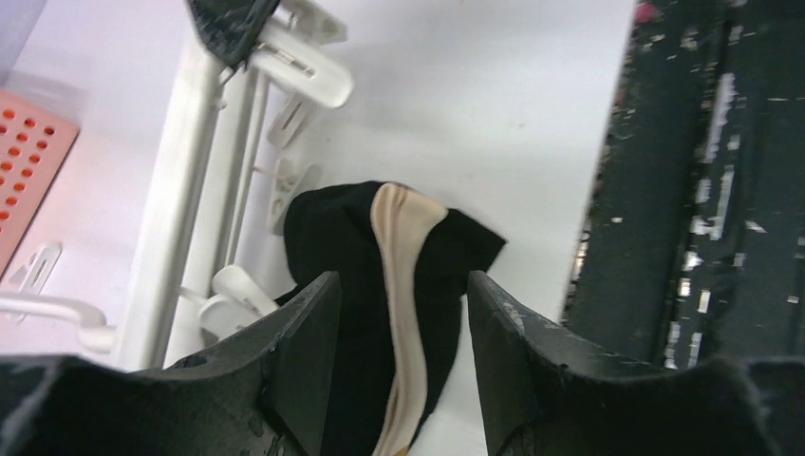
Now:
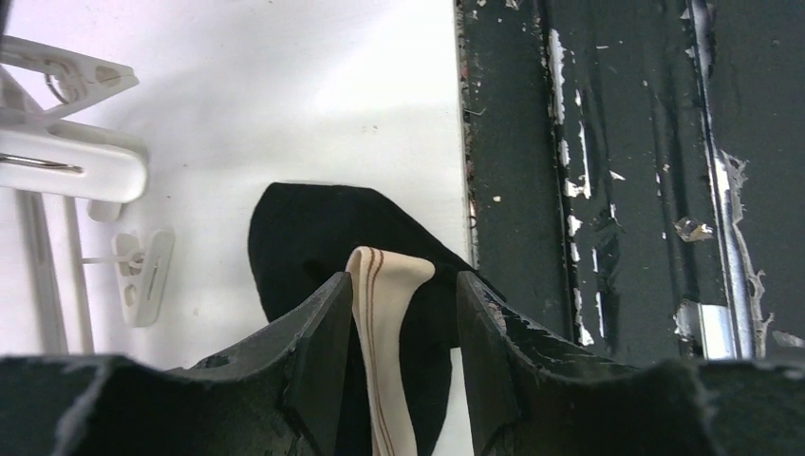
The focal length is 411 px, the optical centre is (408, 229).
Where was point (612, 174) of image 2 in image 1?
[749, 224]
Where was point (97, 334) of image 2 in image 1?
[240, 232]
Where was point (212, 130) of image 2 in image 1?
[379, 95]
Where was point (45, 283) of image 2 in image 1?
[238, 166]
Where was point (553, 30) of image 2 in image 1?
[728, 74]
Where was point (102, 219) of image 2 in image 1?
[274, 143]
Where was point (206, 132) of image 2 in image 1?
[374, 96]
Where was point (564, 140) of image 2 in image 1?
[707, 178]
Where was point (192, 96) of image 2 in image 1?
[372, 65]
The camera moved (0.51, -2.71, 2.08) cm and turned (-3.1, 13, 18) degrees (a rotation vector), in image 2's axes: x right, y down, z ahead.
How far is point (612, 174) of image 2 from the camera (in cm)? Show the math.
Same point in image 1: (749, 224)
Lens distortion: small
Without the rotation = (749, 224) rotated by (3.1, -13, -18) degrees = (599, 126)
Disparity in y = 126 − 174 = -48 px
Pixels from centre = 126 − 229 = -103 px
Depth = (focal length × move down − pixels from centre × move ahead) / disparity = (411 × (-2.71) − (-103) × 2.08) / (-48) = (-1113.81 − (-214.24)) / (-48) = -899.57 / (-48) = 18.7 cm
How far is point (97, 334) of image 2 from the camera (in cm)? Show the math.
Same point in image 1: (240, 232)
Lens distortion: small
Without the rotation = (240, 232) rotated by (3.1, -13, -18) degrees = (127, 283)
Disparity in y = 283 − 334 = -51 px
Pixels from centre = 283 − 229 = 54 px
Depth = (focal length × move down − pixels from centre × move ahead) / disparity = (411 × (-2.71) − 54 × 2.08) / (-51) = (-1113.81 − 112.32) / (-51) = -1226.13 / (-51) = 24.0 cm
